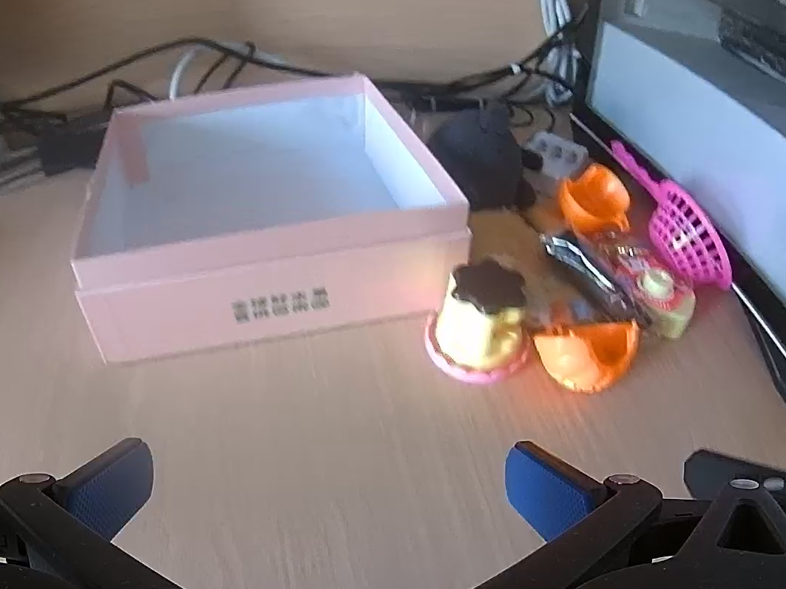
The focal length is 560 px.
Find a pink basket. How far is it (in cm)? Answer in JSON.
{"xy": [688, 238], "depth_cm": 28.2}
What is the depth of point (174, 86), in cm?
40.4
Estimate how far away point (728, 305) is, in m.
0.301
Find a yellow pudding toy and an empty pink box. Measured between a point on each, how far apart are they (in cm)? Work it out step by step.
Yellow pudding toy: pixel (481, 327), depth ≈ 25.2 cm
Empty pink box: pixel (267, 267), depth ≈ 26.1 cm
Gap across the image ≈ 10.4 cm
Depth gap = 26.1 - 25.2 = 0.9 cm
Distance = sqrt(gap across the image^2 + depth gap^2) = sqrt(10.4^2 + 0.9^2) = 10.4 cm
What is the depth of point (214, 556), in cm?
20.6
